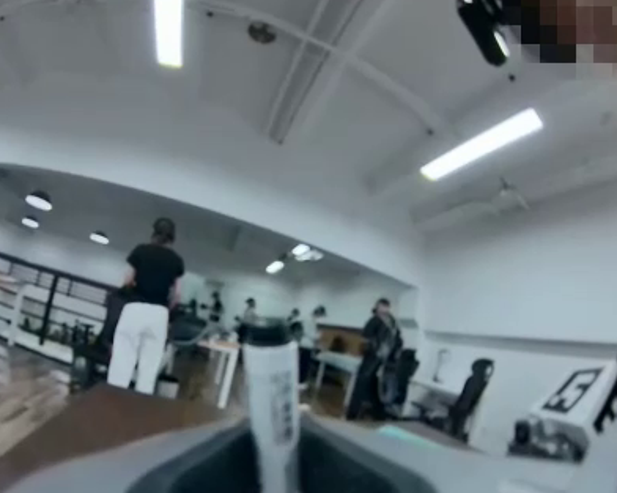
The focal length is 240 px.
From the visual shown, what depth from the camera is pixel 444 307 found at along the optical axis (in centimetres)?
314.0

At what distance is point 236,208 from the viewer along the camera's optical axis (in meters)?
2.62

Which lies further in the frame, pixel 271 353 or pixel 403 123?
pixel 403 123

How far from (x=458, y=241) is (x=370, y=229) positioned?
1.33 metres

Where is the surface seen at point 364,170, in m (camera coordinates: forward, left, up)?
(3.438, -0.798, 1.087)

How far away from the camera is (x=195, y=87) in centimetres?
256.8

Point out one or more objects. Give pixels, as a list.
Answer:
- white marker [277, 427]

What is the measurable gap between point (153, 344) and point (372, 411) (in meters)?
2.52

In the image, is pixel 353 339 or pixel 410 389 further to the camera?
pixel 353 339

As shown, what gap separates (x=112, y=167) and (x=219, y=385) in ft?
9.90

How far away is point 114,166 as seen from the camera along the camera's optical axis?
215.3cm

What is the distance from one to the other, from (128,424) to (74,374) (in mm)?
2242

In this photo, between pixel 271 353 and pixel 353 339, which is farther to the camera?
pixel 353 339

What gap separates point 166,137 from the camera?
2492mm

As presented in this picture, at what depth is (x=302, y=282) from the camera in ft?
16.61

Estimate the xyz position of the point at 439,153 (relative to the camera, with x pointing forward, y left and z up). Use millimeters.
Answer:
(2475, -1419, 1041)

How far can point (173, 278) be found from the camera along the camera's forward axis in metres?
1.48

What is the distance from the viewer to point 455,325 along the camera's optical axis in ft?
9.46
